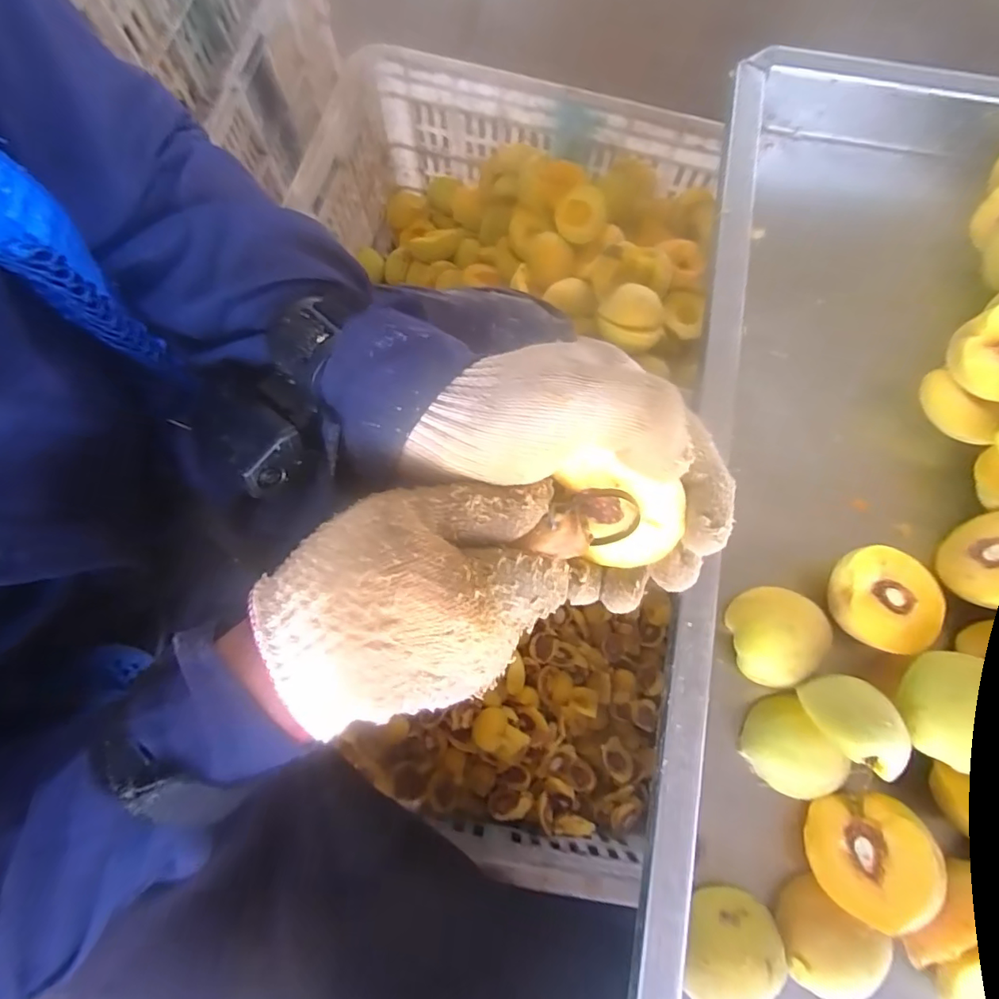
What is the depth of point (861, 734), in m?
0.294
